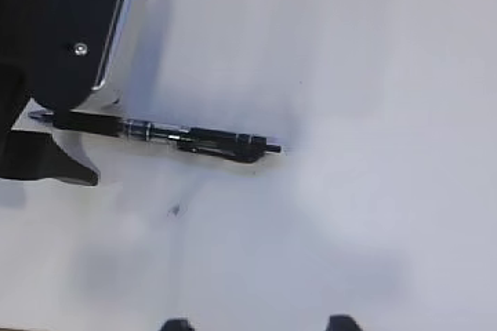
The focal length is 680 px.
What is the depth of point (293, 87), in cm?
38.6
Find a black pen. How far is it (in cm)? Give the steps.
Location: (235, 146)
Edges: (34, 119), (279, 153)
Size in pixels = sqrt((279 - 34)^2 + (153 - 119)^2) = 247 px
True size ≈ 14.4 cm
Distance from the camera = focal length * true size / size in pixels = 680 * 14.4 / 247 = 39.6 cm
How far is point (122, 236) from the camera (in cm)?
37.6
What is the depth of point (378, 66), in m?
0.384
